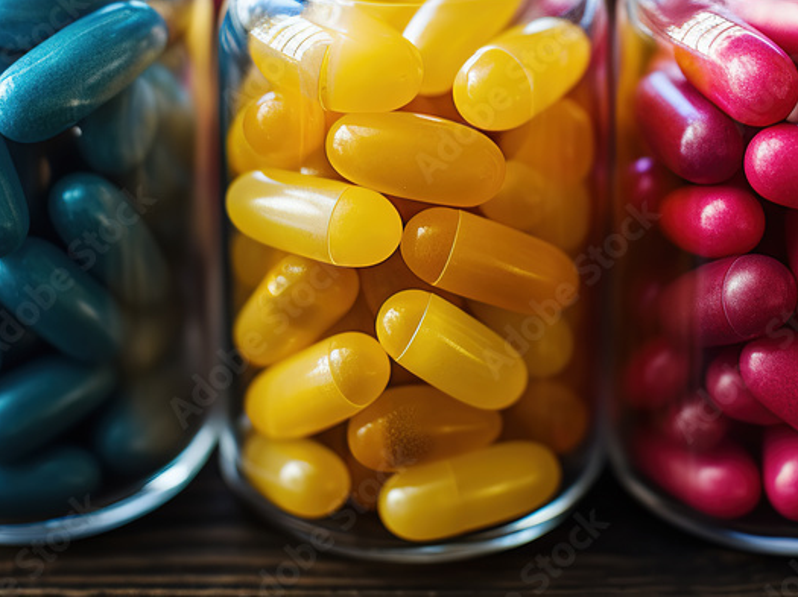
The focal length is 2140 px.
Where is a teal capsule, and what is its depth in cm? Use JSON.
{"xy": [76, 72], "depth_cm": 22.7}
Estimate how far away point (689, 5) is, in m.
0.24
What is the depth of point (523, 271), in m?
0.23
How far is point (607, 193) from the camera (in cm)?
25.1
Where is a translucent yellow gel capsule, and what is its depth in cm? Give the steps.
Position in the image: (468, 491)
Endpoints: (380, 515), (558, 467)
Apparent size = √((558 − 380)² + (515 − 467)²) = 184 px
Actual size ≈ 2.0 cm
Depth = focal length × actual size ÷ apparent size = 2140 × 2.0 ÷ 184 = 23.3 cm
